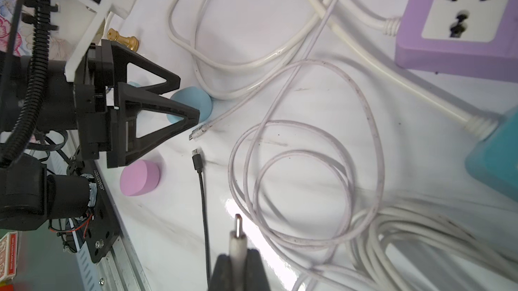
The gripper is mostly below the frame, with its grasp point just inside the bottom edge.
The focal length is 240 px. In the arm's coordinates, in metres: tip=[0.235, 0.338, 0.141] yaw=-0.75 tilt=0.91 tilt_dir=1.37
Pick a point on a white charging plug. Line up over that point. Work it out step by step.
White charging plug: at (236, 239)
Going straight down, the gripper lands at: (310, 241)
Offset right in the picture ≈ 0.010 m (as if seen from straight overhead; perspective puts the point's pixel left of the landing spot)
Offset up in the picture ≈ 0.013 m
Picture right, in the arm's axes = (cos(yaw), sin(yaw)) = (cos(-0.75), sin(-0.75)) = (0.732, -0.682)
Picture up, in the arm's axes = (-sin(yaw), cos(yaw)) = (0.682, 0.732)
Move = offset right · picture right + offset up · picture up = 0.010 · (0.732, -0.682) + 0.013 · (0.682, 0.732) = (0.016, 0.003) m
New position = tip + move = (0.235, 0.338) + (0.016, 0.003) = (0.251, 0.341) m
Length of the move = √(0.016² + 0.003²) = 0.016 m
Lined up before the move (within 0.02 m)? 0.016 < 0.02, so yes
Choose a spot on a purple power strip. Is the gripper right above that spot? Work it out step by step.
Purple power strip: at (485, 28)
Going straight down, the gripper lands at: (310, 241)
Offset right in the picture ≈ 0.116 m
Offset up in the picture ≈ 0.118 m
Picture right, in the arm's axes = (cos(yaw), sin(yaw)) = (cos(-0.75), sin(-0.75)) = (0.732, -0.682)
Picture up, in the arm's axes = (-sin(yaw), cos(yaw)) = (0.682, 0.732)
Move = offset right · picture right + offset up · picture up = 0.116 · (0.732, -0.682) + 0.118 · (0.682, 0.732) = (0.165, 0.007) m
New position = tip + move = (0.235, 0.338) + (0.165, 0.007) = (0.400, 0.345) m
Length of the move = √(0.165² + 0.007²) = 0.165 m
Lined up (within 0.02 m)? 0.165 ≥ 0.02, so no
